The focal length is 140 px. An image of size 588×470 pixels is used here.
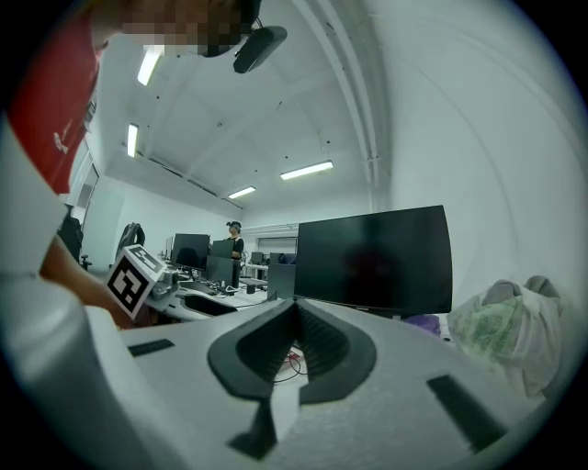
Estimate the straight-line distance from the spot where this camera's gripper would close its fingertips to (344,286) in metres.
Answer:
0.476

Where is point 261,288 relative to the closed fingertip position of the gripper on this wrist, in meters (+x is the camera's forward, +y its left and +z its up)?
(1.068, 0.310, -0.467)

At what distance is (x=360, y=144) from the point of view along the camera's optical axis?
1.944 metres

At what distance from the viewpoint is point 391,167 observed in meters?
2.256

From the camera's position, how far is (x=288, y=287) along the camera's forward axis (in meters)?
0.743

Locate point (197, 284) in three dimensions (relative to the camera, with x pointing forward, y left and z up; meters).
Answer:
(0.959, 0.820, -0.438)

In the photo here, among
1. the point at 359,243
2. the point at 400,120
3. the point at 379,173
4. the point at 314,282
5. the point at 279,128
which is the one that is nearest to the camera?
the point at 359,243

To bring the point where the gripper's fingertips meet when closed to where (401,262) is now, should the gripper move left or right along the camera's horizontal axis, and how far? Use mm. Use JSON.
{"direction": "right", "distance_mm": 377}

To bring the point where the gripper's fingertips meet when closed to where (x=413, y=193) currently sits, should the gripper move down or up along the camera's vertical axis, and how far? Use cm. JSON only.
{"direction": "up", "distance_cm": 47.1}

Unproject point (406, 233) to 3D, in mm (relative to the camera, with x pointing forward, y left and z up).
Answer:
(425, -397, -9)

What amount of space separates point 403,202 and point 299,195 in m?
3.235

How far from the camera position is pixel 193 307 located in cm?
20.0

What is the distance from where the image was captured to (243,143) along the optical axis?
281.2 centimetres

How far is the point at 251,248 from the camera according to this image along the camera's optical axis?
5606 millimetres

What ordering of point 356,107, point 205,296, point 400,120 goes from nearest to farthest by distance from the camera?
point 205,296 < point 400,120 < point 356,107

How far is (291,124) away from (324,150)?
958mm

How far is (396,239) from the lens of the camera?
44.3 centimetres

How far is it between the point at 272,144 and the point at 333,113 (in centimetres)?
148.3

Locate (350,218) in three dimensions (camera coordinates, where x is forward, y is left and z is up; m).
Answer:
(0.564, -0.228, 0.055)

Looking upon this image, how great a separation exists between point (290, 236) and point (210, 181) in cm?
349.9

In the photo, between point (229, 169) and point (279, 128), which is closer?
point (279, 128)

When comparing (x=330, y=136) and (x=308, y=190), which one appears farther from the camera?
(x=308, y=190)

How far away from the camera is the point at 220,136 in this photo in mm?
2474

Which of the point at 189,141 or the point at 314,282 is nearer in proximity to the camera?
the point at 314,282

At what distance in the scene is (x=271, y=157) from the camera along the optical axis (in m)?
3.270

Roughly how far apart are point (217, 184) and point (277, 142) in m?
3.077

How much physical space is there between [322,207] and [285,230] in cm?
157.0
